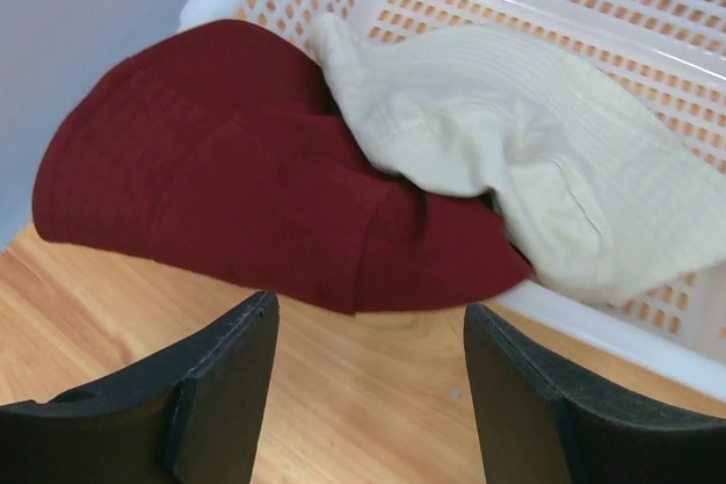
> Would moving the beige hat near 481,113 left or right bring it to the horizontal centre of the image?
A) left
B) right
A)
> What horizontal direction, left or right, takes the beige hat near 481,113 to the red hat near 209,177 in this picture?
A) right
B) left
B)
